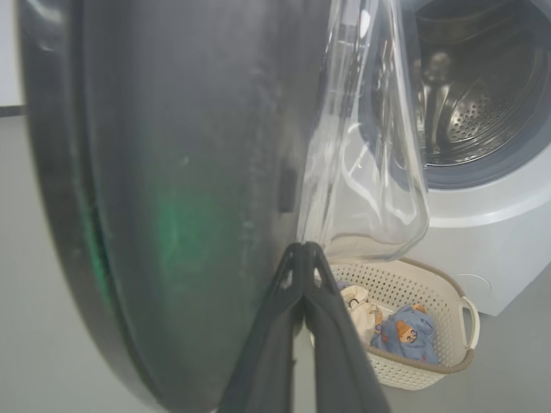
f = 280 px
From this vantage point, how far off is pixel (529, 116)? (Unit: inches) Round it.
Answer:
In camera coordinates, pixel (529, 116) has a depth of 15 in.
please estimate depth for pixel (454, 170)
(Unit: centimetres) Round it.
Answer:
The camera is separated from pixel (454, 170) by 48 cm.
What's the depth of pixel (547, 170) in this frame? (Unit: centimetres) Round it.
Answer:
In camera coordinates, pixel (547, 170) has a depth of 41 cm.
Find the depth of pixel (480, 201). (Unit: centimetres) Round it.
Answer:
The depth of pixel (480, 201) is 48 cm.
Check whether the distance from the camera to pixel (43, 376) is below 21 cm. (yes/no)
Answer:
No
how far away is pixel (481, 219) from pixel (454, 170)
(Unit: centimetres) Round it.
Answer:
The distance separating pixel (454, 170) and pixel (481, 219) is roughly 11 cm.
